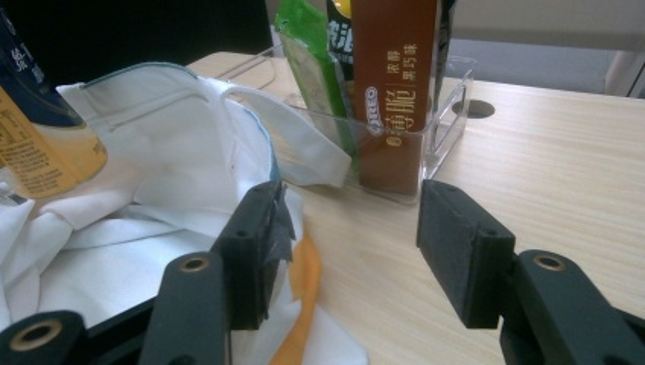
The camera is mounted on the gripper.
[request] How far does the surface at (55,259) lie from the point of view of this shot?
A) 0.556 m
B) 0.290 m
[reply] B)
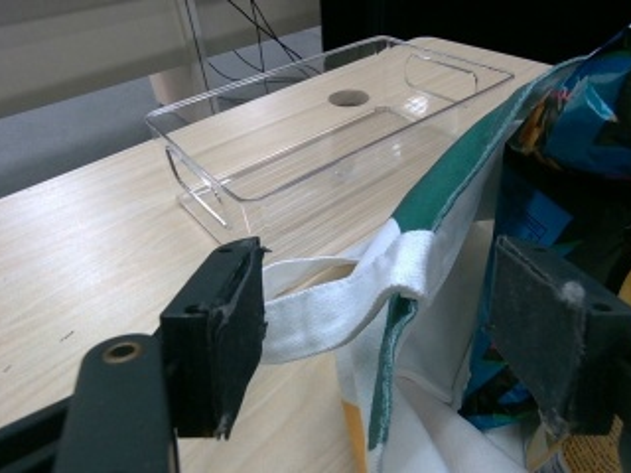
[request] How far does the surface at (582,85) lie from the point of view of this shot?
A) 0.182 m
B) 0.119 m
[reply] B)
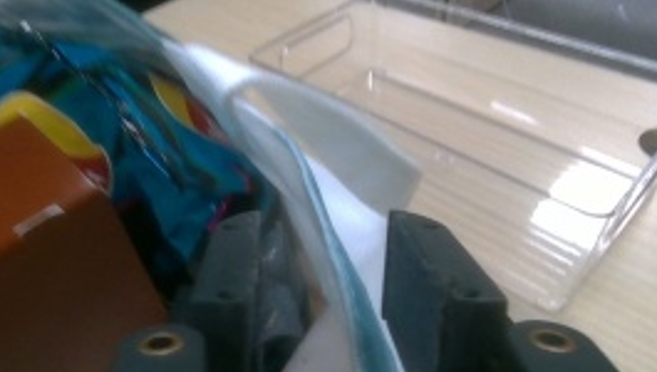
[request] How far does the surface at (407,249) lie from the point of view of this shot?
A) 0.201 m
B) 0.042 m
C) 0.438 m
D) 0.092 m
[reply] D)
